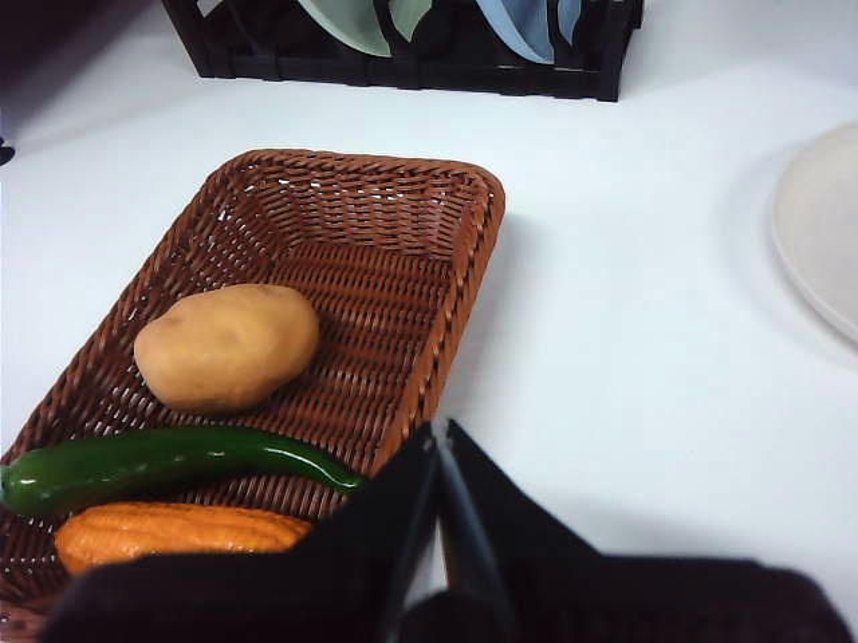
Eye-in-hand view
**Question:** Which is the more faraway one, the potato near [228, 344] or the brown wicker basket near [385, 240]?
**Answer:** brown wicker basket

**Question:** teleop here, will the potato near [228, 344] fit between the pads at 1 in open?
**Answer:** no

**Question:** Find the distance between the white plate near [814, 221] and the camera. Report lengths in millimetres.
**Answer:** 365

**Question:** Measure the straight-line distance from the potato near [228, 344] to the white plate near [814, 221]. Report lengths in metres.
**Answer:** 0.343

